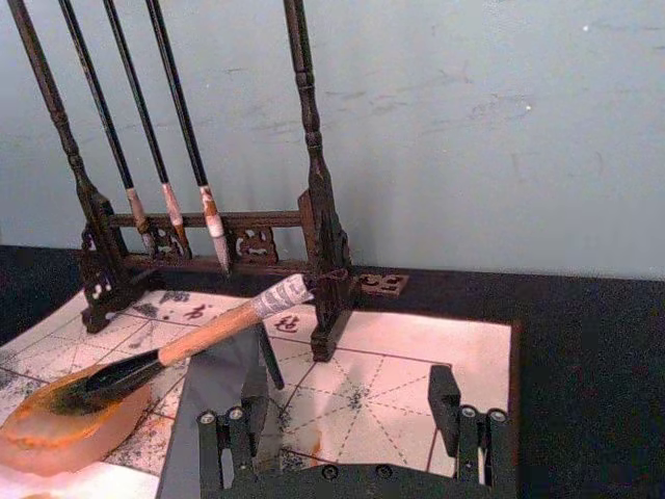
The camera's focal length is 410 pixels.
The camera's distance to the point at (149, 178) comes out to 52.8 cm.
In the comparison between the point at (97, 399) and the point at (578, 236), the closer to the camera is the point at (97, 399).
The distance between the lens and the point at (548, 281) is 36.9 cm.
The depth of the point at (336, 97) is 38.8 cm.
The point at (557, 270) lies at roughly 38.0 cm from the camera.
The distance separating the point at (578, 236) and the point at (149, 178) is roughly 49.1 cm.
